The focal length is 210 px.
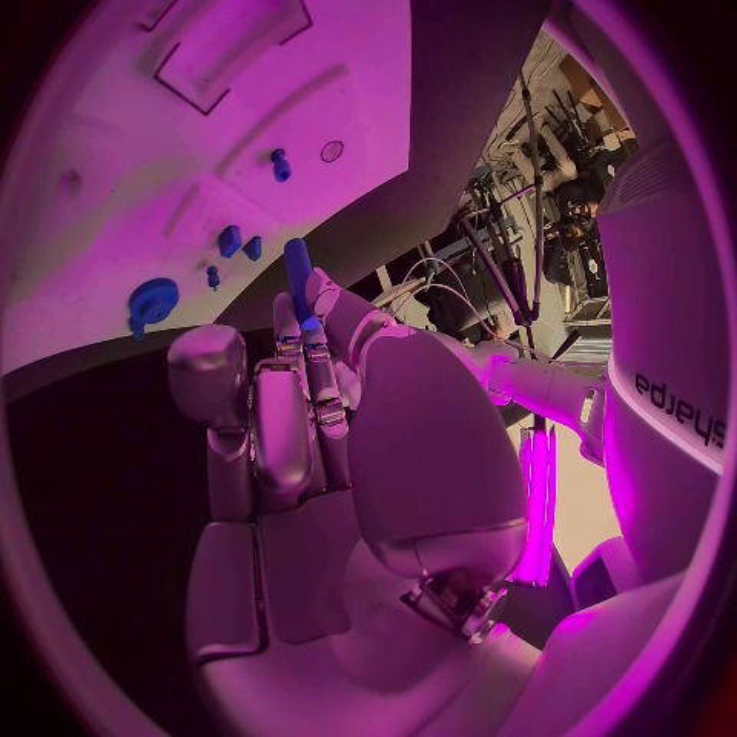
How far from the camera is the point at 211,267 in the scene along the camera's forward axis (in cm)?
18.6

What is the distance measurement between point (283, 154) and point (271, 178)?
2.6 cm

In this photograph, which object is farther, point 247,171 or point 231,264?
point 231,264

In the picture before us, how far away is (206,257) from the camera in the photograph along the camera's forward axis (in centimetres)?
17.8

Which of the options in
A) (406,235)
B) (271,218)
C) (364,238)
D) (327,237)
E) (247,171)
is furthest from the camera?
(406,235)

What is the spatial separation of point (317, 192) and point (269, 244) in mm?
88

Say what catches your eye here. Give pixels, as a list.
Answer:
- slim blue peg (300, 281)

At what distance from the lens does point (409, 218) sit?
0.389 m

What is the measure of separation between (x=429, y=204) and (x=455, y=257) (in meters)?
1.089

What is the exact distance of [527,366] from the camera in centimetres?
35.5

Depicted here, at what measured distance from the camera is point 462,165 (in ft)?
0.841

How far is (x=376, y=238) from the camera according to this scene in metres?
0.418

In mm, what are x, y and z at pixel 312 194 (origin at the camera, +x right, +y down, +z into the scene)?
(-55, -152, 193)

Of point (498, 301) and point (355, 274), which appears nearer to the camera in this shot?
point (355, 274)

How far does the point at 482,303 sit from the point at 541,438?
0.993 meters

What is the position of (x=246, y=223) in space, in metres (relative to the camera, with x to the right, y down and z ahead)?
(-0.121, -0.120, 0.174)

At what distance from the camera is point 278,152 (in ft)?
0.389

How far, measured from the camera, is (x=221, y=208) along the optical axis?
138mm
